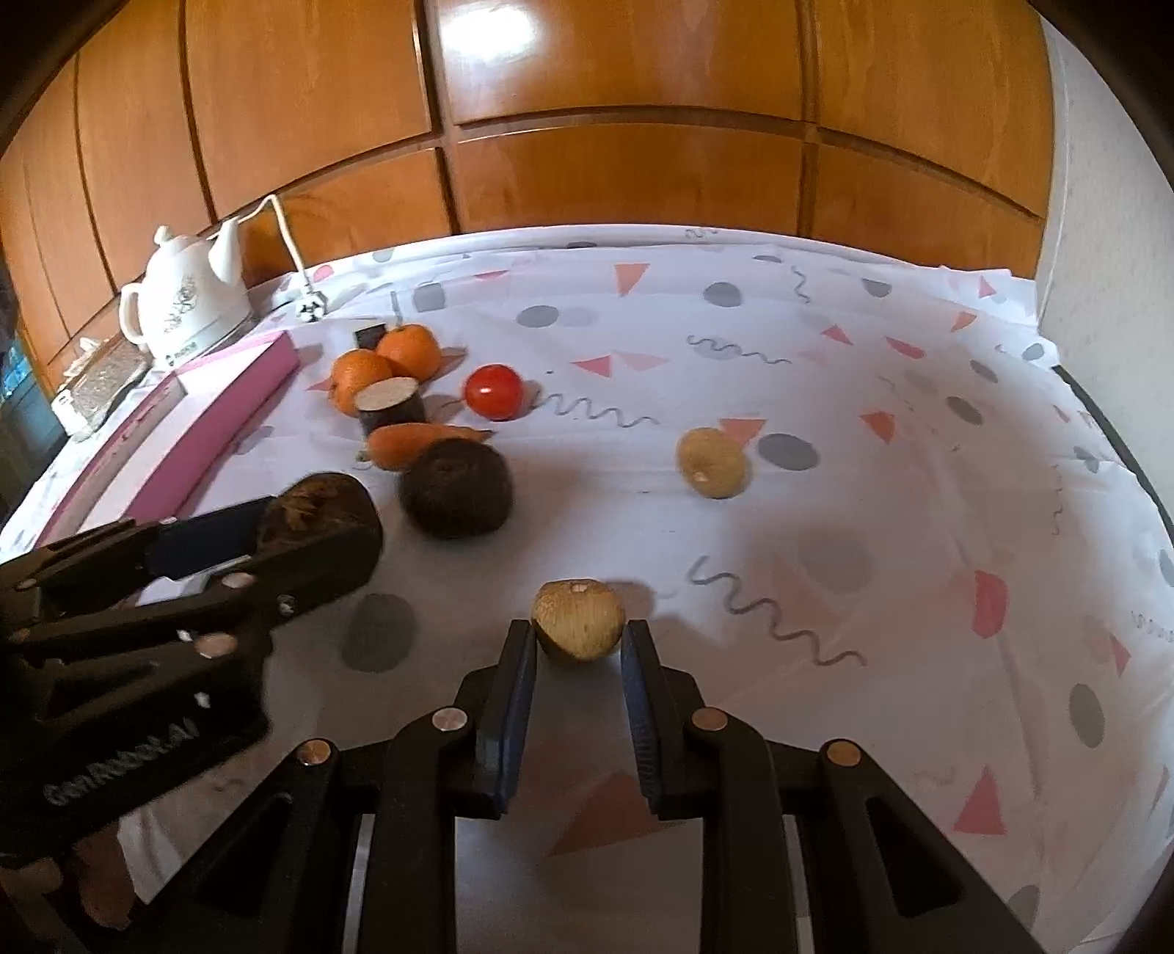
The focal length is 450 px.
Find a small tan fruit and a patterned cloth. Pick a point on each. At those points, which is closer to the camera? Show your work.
Small tan fruit: at (579, 618), depth ≈ 11.9 cm
Patterned cloth: at (843, 410), depth ≈ 21.2 cm
Comparison: 11.9 < 21.2
Answer: small tan fruit
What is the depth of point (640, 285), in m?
0.306
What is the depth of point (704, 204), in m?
0.379
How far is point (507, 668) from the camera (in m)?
0.096
